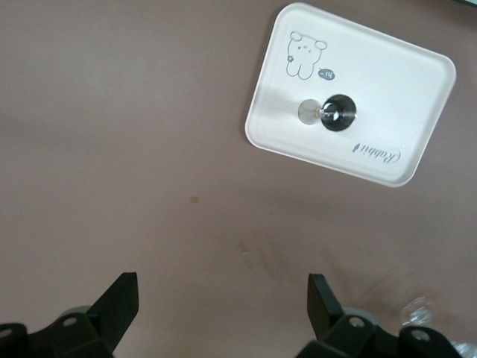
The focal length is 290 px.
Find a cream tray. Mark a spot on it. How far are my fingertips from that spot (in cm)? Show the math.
Where the fingertips would meet: pixel (222, 291), depth ≈ 16.4 cm
Cream tray: pixel (387, 83), depth ≈ 47.0 cm
Ahead = object depth - fingertip depth = 47.0 - 16.4 = 30.6 cm
Right of the fingertips ≈ 25.2 cm
Down from the fingertips ≈ -22.5 cm
Total distance = sqrt(ahead^2 + right^2 + down^2) = sqrt(30.6^2 + 25.2^2 + (-22.5)^2) = 45.6 cm
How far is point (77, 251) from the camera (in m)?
0.506
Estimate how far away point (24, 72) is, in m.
0.429
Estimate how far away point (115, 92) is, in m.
0.445
